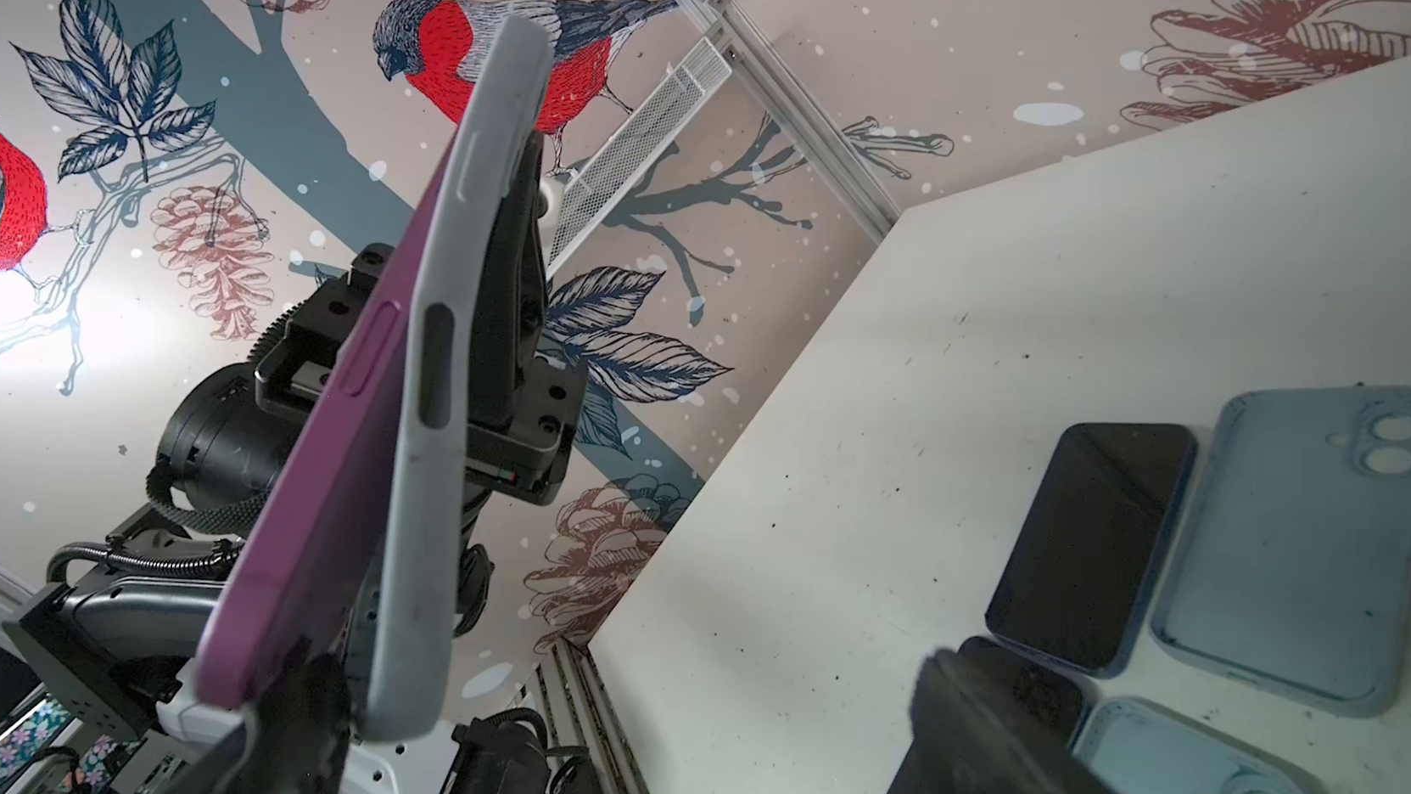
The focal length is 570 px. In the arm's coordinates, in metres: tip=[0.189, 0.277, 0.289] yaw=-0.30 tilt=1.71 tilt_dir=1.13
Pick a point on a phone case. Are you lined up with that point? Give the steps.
Phone case: pixel (1281, 608)
Spot straight below the gripper: (630, 677)
Offset right in the picture ≈ 0.143 m
Offset up in the picture ≈ 0.135 m
Picture right, in the arm's axes = (cos(yaw), sin(yaw)) = (cos(-0.30), sin(-0.30)) = (0.955, -0.296)
Picture up, in the arm's axes = (-sin(yaw), cos(yaw)) = (0.296, 0.955)
Move = offset right × picture right + offset up × picture up = 0.143 × (0.955, -0.296) + 0.135 × (0.296, 0.955) = (0.177, 0.087) m
New position = tip + move = (0.189, 0.277) + (0.177, 0.087) = (0.366, 0.364) m
Length of the move = √(0.177² + 0.087²) = 0.197 m
Lined up (within 0.02 m)? 0.197 ≥ 0.02, so no
